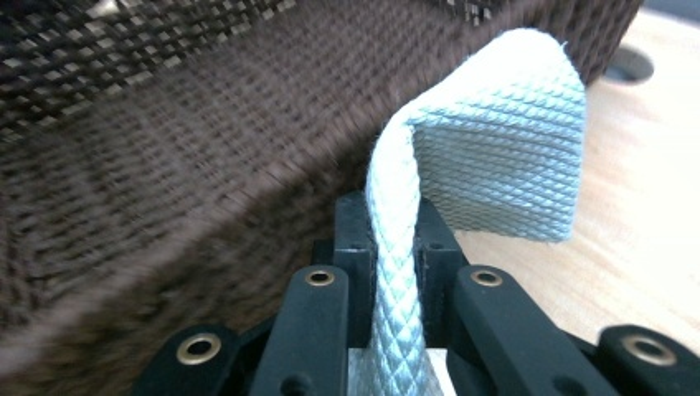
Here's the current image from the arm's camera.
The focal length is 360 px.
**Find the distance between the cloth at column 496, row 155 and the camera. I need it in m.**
0.099

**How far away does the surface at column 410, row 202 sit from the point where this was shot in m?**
0.086

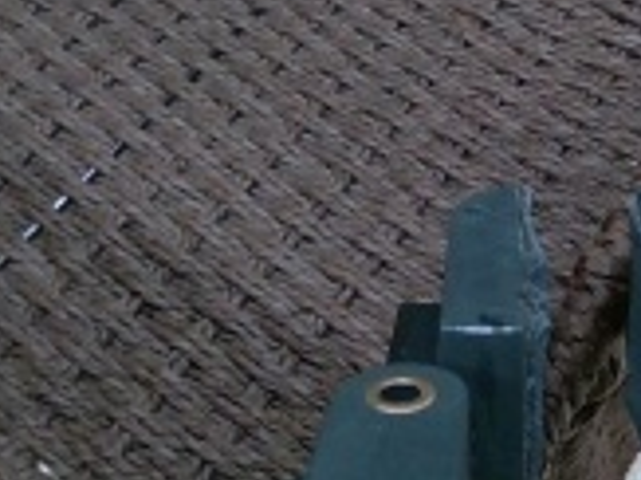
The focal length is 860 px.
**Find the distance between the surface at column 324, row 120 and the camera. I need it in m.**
0.273

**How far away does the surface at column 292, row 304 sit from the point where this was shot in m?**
0.243

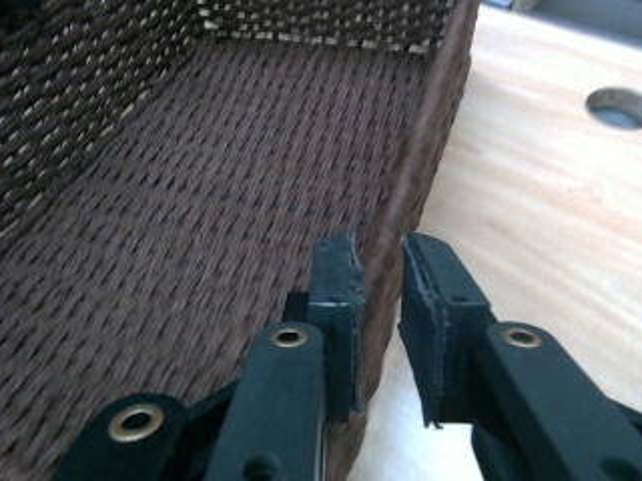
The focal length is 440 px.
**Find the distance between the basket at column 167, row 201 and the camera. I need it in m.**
0.306

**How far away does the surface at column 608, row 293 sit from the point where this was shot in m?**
0.234

